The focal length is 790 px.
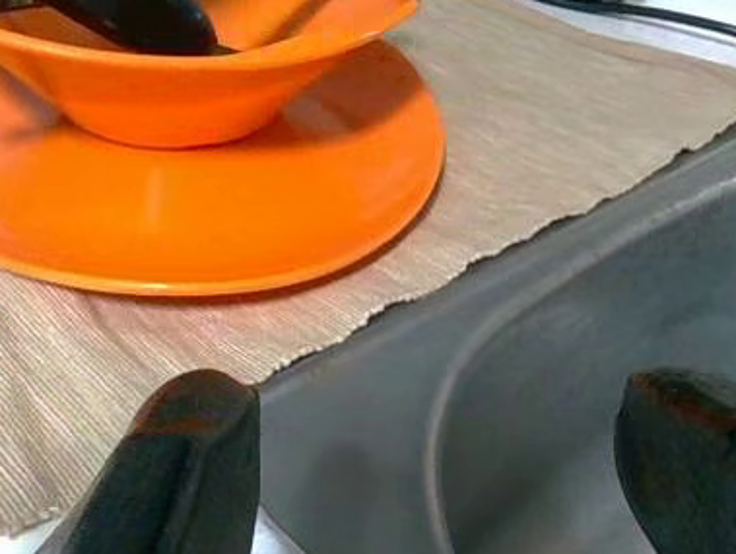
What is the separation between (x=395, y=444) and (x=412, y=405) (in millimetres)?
16

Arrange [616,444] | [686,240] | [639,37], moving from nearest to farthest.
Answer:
1. [616,444]
2. [686,240]
3. [639,37]

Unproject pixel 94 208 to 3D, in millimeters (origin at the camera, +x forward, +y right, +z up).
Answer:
(257, -89, 22)

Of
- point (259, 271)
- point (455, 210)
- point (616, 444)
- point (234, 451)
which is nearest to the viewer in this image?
point (234, 451)

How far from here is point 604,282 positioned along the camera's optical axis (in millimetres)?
307

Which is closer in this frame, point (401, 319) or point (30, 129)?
point (401, 319)

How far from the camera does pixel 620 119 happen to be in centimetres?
35.9

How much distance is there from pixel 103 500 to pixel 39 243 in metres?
0.186

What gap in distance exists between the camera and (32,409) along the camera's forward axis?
0.185m

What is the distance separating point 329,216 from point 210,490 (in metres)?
0.199

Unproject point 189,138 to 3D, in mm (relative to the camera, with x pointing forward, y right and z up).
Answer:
(283, -64, 48)

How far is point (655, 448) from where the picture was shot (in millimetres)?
90

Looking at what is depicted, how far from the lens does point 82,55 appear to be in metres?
0.226

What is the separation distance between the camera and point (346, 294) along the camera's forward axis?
23.6cm

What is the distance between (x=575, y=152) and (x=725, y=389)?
0.258 metres

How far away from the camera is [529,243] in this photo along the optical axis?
0.913 ft

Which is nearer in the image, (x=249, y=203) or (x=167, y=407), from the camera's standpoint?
(x=167, y=407)

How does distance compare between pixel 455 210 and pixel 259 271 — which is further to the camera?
pixel 455 210

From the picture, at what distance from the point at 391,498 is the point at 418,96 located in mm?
196

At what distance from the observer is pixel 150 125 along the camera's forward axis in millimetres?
270

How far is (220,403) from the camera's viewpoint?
8.9cm

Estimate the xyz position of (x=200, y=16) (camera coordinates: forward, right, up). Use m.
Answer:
(0.265, -0.055, 0.085)

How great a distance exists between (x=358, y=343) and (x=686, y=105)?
24.0cm
